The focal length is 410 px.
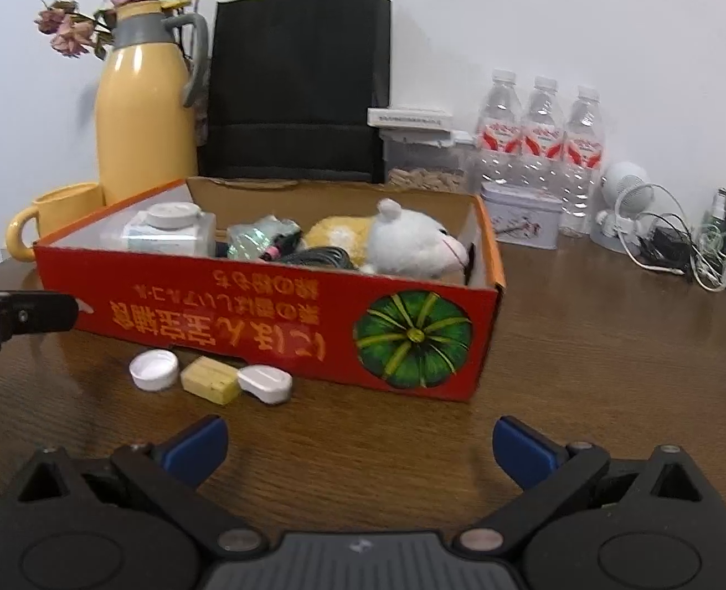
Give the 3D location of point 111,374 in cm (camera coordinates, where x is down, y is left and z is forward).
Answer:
(4.8, 15.9, 22.1)

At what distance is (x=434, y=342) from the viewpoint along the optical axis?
0.664 ft

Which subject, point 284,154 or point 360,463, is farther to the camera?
point 284,154

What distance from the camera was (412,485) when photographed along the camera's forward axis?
0.167 meters

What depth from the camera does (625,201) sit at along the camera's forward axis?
0.488 m

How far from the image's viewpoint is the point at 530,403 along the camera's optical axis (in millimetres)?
219

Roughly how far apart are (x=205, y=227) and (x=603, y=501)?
0.284 metres

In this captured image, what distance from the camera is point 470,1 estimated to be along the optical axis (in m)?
0.484

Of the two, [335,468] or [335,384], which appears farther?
[335,384]

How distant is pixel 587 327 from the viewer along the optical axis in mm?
304

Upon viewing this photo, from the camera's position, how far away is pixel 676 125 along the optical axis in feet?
1.542

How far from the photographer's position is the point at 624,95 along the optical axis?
48.1 cm

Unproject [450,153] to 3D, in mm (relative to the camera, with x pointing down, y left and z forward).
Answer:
(-172, -105, 471)

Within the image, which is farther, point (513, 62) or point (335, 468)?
point (513, 62)

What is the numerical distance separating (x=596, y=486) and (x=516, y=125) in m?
0.546

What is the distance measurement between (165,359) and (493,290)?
18.8 cm

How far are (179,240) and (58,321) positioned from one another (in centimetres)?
11.8

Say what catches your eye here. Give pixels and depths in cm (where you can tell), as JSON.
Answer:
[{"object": "crumpled clear wrap", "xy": [257, 241]}, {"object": "white oval case", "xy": [265, 383], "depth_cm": 20.6}, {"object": "tin", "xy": [523, 216], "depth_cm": 47.4}, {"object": "yellow-and-white plush toy", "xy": [406, 244], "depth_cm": 24.1}, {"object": "red cardboard box", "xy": [262, 327], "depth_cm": 22.0}, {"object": "yellow block", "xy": [211, 380], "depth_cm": 20.7}]
